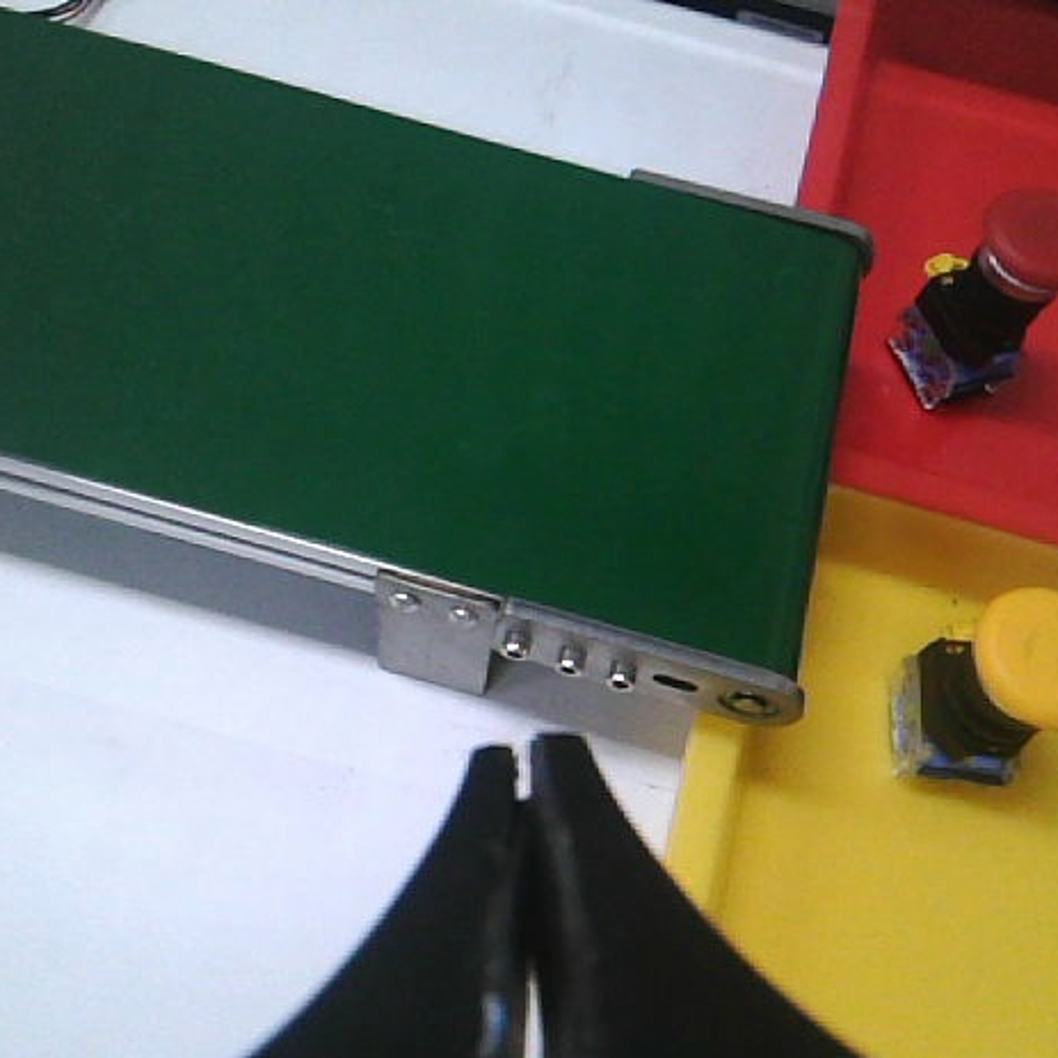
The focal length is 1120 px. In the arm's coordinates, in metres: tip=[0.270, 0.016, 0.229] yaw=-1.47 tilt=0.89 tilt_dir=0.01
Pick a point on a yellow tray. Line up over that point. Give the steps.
Yellow tray: pixel (823, 912)
Where the gripper would land: (455, 1049)
Error right in the picture: about 0.104 m
Error up in the picture: about 0.035 m
Picture right, in the arm's axes = (cos(yaw), sin(yaw)) = (cos(-1.47), sin(-1.47)) = (0.101, -0.995)
Picture up, in the arm's axes = (-sin(yaw), cos(yaw)) = (0.995, 0.101)
Move = error right * picture right + error up * picture up = 0.104 * (0.101, -0.995) + 0.035 * (0.995, 0.101) = (0.045, -0.100) m
Goal = tip + move = (0.270, 0.016) + (0.045, -0.100) = (0.315, -0.084) m
Distance to move = sqrt(0.045^2 + (-0.100)^2) = 0.110 m
Lined up to begin with (within 0.02 m)? 0.110 >= 0.02, so no
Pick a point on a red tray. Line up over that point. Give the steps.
Red tray: pixel (890, 206)
Where the gripper would land: (455, 1049)
Error right in the picture: about 0.166 m
Error up in the picture: about 0.302 m
Picture right, in the arm's axes = (cos(yaw), sin(yaw)) = (cos(-1.47), sin(-1.47)) = (0.101, -0.995)
Picture up, in the arm's axes = (-sin(yaw), cos(yaw)) = (0.995, 0.101)
Move = error right * picture right + error up * picture up = 0.166 * (0.101, -0.995) + 0.302 * (0.995, 0.101) = (0.317, -0.135) m
Goal = tip + move = (0.270, 0.016) + (0.317, -0.135) = (0.587, -0.119) m
Distance to move = sqrt(0.317^2 + (-0.135)^2) = 0.345 m
Lined up to begin with (within 0.02 m)? 0.345 >= 0.02, so no
